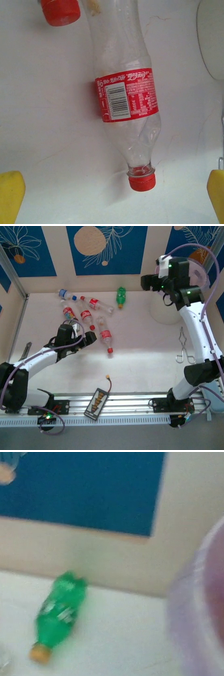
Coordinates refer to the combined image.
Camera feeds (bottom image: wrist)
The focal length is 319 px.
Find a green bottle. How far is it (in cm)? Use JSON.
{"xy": [59, 610], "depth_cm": 50.2}
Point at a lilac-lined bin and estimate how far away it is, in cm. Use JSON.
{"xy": [200, 610], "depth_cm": 21.3}
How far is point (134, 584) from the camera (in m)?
0.579
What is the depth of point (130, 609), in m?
0.562
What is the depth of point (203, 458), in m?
0.365
